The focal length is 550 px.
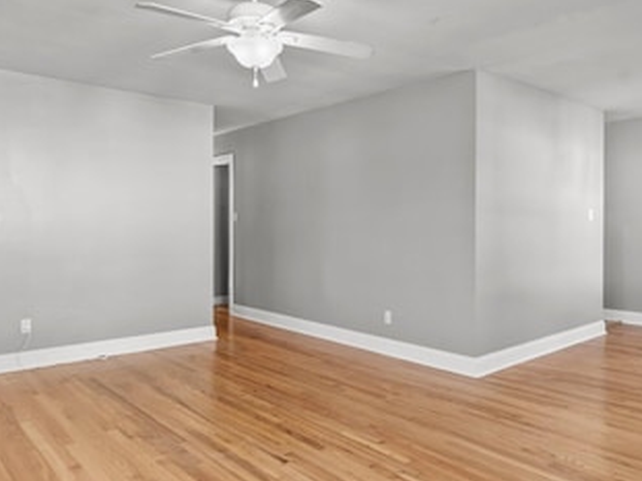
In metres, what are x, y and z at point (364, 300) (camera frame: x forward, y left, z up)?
(5.38, -0.43, -0.58)

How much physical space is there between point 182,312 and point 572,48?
4.19 m

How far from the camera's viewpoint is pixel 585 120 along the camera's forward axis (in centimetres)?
570

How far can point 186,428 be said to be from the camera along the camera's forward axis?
3311 mm

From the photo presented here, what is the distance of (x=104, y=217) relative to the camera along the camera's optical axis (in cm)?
511

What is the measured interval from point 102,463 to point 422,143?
11.3ft

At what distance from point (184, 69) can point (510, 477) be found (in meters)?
3.66

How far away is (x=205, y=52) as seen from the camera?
3983 millimetres

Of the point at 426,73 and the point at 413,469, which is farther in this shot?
the point at 426,73

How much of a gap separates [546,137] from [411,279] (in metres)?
1.89

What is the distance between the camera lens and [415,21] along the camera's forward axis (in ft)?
10.9

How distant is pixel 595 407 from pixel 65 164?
460 cm

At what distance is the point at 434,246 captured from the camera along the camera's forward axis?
186 inches

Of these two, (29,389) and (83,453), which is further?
(29,389)

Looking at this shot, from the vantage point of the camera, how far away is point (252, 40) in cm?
272

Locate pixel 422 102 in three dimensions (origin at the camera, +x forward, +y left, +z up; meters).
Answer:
(4.82, -0.90, 1.22)

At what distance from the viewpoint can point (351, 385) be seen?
4.19m

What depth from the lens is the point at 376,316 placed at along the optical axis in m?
5.26

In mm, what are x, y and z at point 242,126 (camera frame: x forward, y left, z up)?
(6935, 969, 1431)

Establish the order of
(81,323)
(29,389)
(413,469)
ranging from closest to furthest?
(413,469) → (29,389) → (81,323)

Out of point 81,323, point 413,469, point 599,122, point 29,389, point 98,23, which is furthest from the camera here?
point 599,122

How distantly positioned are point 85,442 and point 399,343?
2.79 m

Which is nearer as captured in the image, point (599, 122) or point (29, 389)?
point (29, 389)
